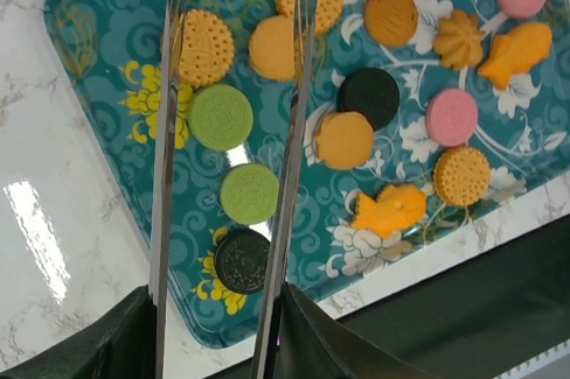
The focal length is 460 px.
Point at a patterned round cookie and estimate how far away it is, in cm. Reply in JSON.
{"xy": [463, 168], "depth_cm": 35.8}
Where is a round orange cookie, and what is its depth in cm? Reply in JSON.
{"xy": [346, 133], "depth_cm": 32.0}
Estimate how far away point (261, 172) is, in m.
0.323
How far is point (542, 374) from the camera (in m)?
0.429
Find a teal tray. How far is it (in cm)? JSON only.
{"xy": [104, 12], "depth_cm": 29.3}
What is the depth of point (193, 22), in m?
0.295
